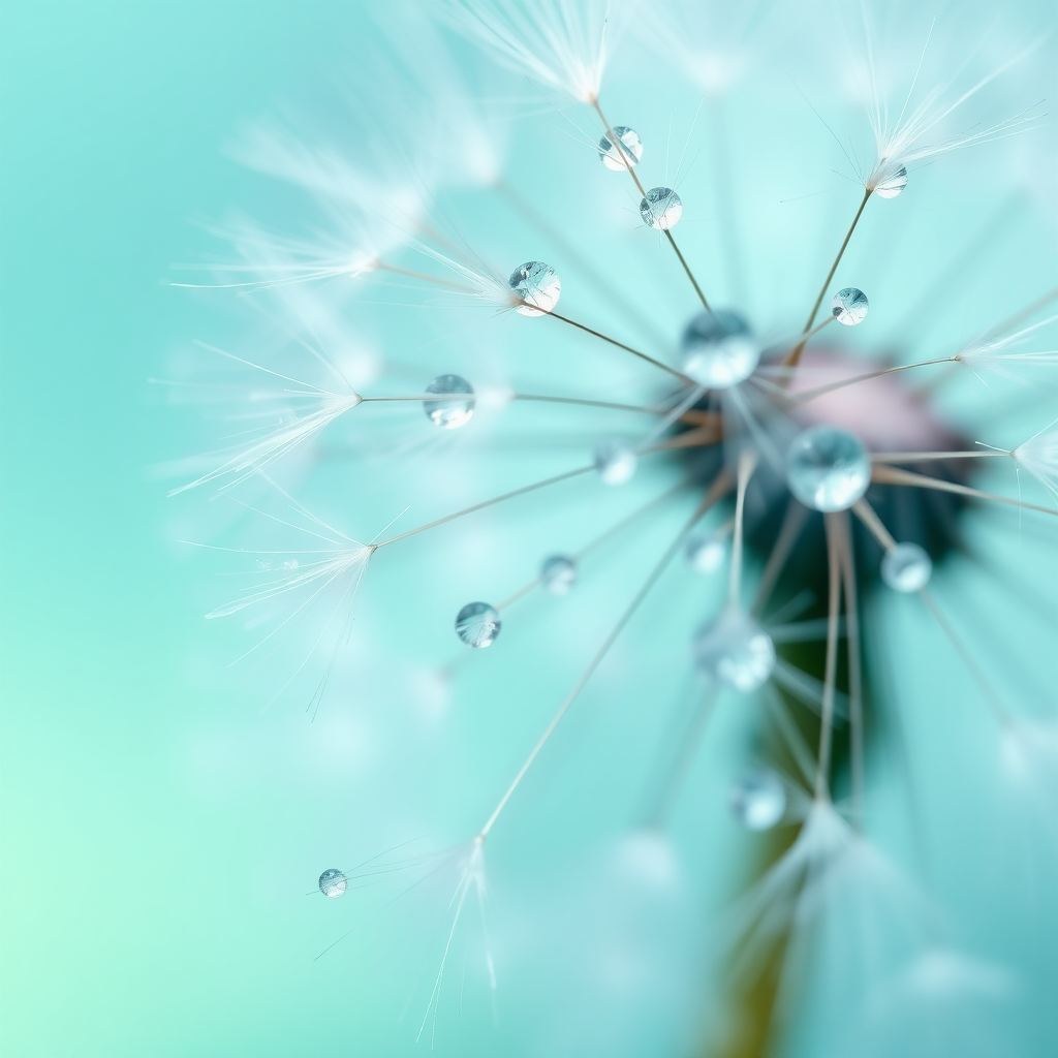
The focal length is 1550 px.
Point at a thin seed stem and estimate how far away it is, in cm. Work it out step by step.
Position in the image: (609, 643)
Opposite edges: (478, 836), (722, 474)
Apparent span = √((722 − 478)² + (836 − 474)²) = 437 px
Actual span ≈ 1.2 cm
Distance from the camera = focal length × actual span / apparent span = 1550 × 1.2 / 437 = 4.3 cm
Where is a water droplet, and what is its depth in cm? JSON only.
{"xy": [828, 469], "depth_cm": 3.2}
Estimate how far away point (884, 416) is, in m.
0.043
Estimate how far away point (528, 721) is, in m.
0.046
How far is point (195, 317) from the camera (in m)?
0.047
